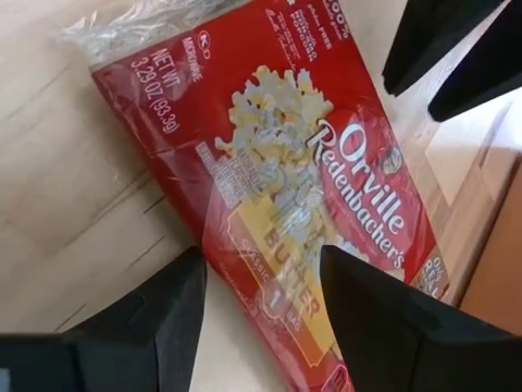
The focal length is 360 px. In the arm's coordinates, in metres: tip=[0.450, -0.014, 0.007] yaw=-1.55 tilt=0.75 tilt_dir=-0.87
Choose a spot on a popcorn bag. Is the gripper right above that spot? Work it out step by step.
Popcorn bag: pixel (232, 81)
Where the gripper would land: (267, 258)
Error right in the image ≈ -0.017 m
Error up in the image ≈ 0.049 m
Image right, in the arm's axes = (cos(yaw), sin(yaw)) = (cos(-1.55), sin(-1.55)) = (0.021, -1.000)
Image up, in the arm's axes = (-sin(yaw), cos(yaw)) = (1.000, 0.021)
Move = error right × image right + error up × image up = -0.017 × (0.021, -1.000) + 0.049 × (1.000, 0.021) = (0.049, 0.018) m
Goal = tip + move = (0.450, -0.014) + (0.049, 0.018) = (0.499, 0.004) m
Distance to move = √(0.049² + 0.018²) = 0.052 m
Lined up (within 0.02 m)? 0.052 ≥ 0.02, so no
